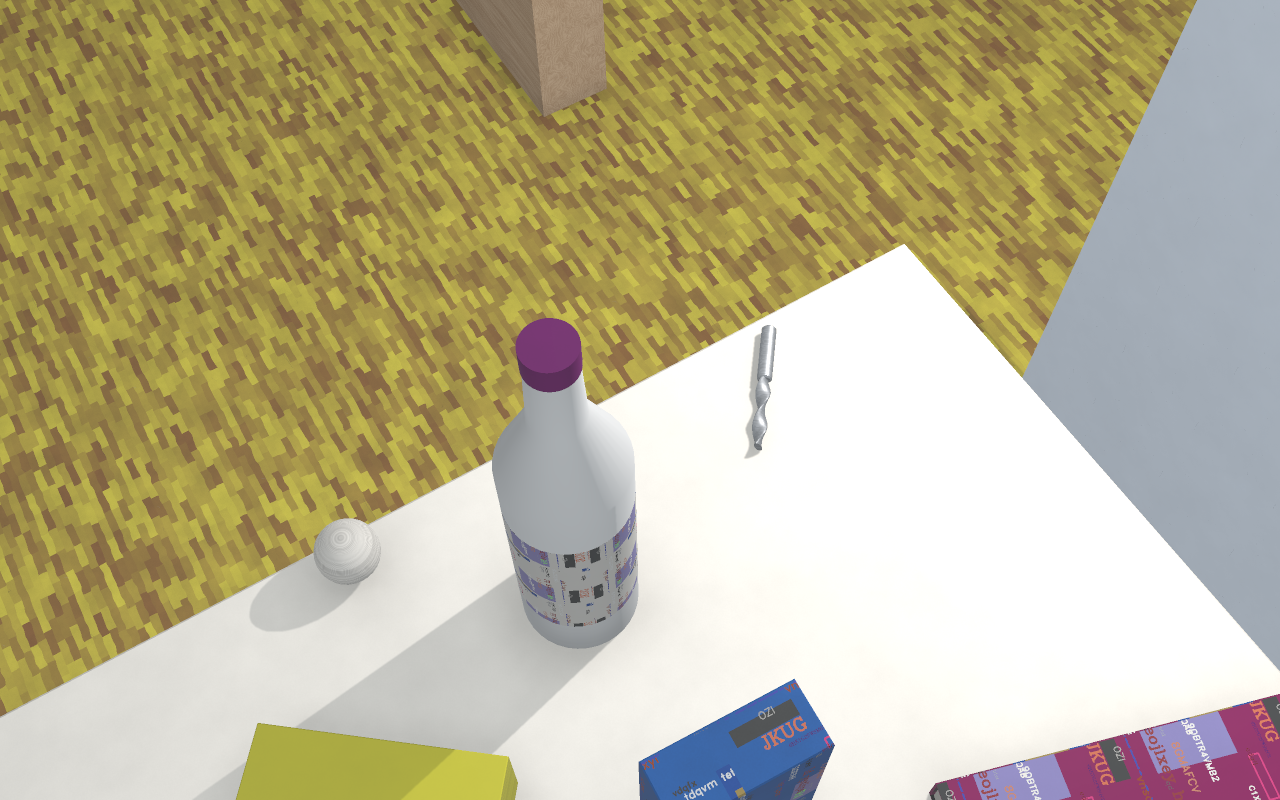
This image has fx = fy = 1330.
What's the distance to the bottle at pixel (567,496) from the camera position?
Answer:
67.5 centimeters or so.
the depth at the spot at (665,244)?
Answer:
It's 195.6 centimeters away.
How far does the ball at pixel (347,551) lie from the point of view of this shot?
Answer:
It's 83.9 centimeters away.
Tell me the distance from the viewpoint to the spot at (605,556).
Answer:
73.6 centimeters, roughly.
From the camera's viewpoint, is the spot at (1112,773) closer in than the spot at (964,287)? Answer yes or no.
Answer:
Yes
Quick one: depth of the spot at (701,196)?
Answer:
Roughly 200.0 centimeters.
